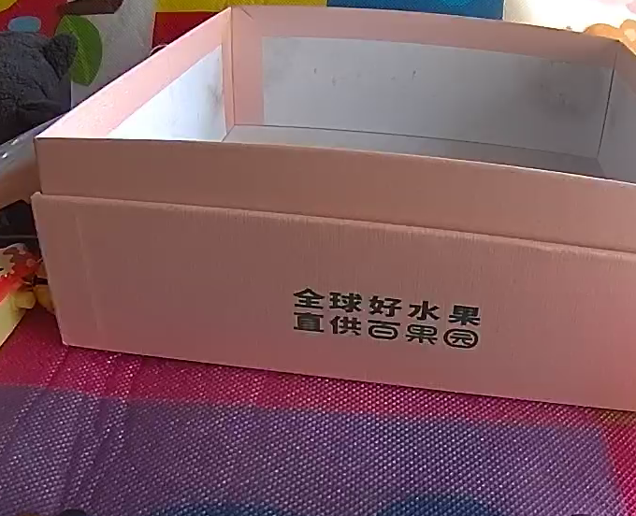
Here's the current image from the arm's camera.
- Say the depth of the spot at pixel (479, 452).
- 17.1 cm
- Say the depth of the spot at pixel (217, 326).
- 19.1 cm
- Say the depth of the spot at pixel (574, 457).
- 16.8 cm
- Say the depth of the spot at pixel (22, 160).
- 24.7 cm
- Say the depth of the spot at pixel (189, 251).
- 18.1 cm
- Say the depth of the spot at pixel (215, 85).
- 32.6 cm
